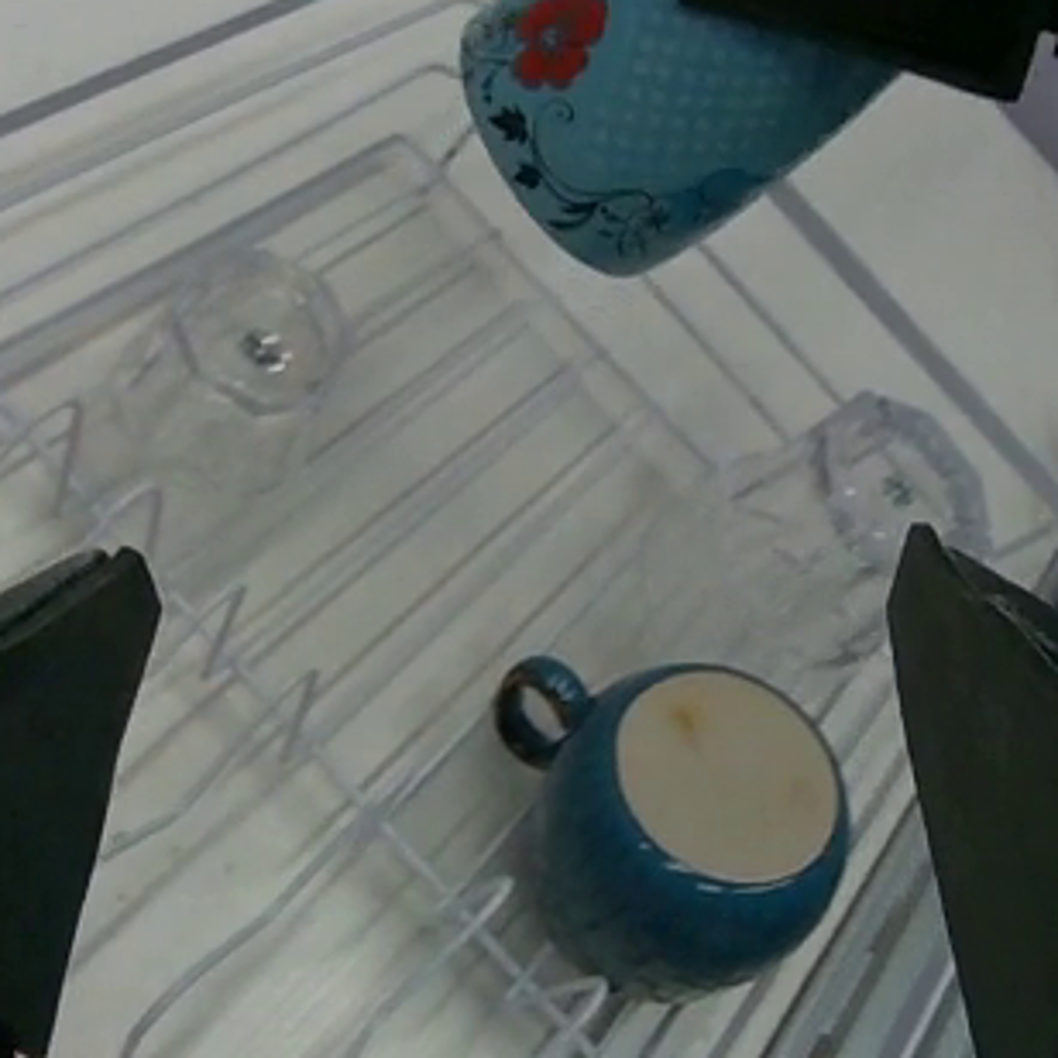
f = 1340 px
Could you tell me whether the dark blue round cup seen at (681, 870) would fit into a gap 0.2 m wide?
1) No
2) Yes
2) Yes
How much distance separates the camera from the light blue mug seen at (637, 115)?
1) 0.587 m
2) 0.323 m
2) 0.323 m
